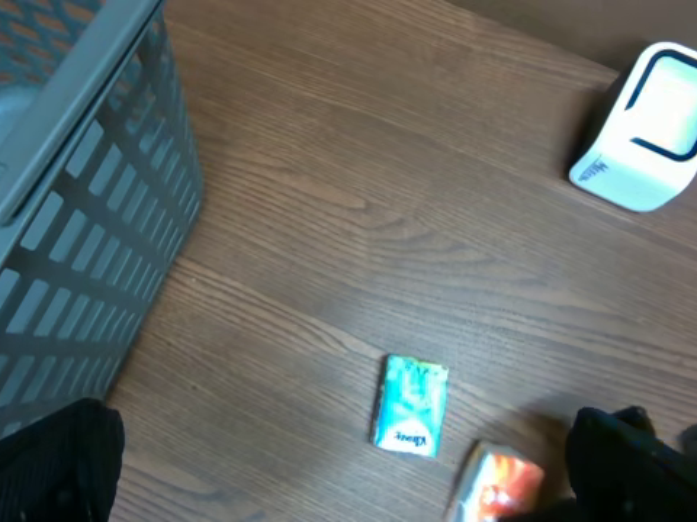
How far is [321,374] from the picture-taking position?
414 mm

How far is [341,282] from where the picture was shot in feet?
1.426

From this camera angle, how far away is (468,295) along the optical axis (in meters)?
0.439

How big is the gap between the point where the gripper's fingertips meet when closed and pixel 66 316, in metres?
0.213

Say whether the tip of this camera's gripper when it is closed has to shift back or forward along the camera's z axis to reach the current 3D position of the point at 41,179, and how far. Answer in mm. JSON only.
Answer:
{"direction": "forward", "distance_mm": 65}

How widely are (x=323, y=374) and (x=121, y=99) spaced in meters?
0.277

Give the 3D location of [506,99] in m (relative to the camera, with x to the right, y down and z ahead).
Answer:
(0.164, -0.168, 0.493)

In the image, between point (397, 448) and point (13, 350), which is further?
point (397, 448)

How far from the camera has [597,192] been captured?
18.28 inches

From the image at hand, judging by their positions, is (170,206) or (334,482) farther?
(334,482)

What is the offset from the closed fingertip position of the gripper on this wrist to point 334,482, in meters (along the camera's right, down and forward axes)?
(-0.009, 0.152, 0.298)

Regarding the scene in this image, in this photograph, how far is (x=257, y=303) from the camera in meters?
0.425

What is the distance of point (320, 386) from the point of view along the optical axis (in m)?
0.411

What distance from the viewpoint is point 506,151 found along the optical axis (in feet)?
1.568

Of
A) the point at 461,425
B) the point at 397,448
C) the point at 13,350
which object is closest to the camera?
the point at 13,350

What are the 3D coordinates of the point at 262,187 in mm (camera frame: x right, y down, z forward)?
(-83, -70, 452)

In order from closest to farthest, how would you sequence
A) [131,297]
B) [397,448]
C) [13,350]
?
[13,350] < [131,297] < [397,448]

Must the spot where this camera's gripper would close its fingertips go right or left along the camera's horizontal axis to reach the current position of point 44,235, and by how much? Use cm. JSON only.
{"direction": "left", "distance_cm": 12.6}

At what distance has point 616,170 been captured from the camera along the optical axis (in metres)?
0.427

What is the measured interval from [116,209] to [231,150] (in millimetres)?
223

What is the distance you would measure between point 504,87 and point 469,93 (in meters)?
0.038

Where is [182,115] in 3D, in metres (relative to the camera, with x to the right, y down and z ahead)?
(-0.103, -0.091, 0.290)

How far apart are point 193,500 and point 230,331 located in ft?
0.465

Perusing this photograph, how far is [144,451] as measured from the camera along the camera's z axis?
1.278ft

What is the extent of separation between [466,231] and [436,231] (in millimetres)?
30

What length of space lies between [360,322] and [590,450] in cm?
33.9

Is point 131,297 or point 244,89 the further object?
point 244,89
